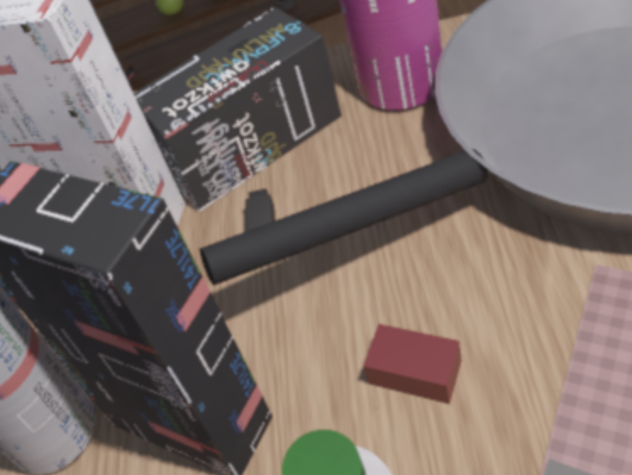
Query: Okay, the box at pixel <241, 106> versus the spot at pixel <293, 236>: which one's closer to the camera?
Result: Out of the box at pixel <241, 106> and the spot at pixel <293, 236>, closest to the camera is the spot at pixel <293, 236>.
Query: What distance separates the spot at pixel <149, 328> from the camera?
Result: The distance between the lens and the spot at pixel <149, 328> is 30.9 centimeters.
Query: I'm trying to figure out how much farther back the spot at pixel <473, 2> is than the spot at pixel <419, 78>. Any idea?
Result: Depth-wise, the spot at pixel <473, 2> exceeds the spot at pixel <419, 78> by 151.7 centimeters.
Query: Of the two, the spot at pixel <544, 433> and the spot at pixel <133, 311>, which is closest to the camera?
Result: The spot at pixel <544, 433> and the spot at pixel <133, 311> differ in depth, and the closer of them is the spot at pixel <133, 311>.
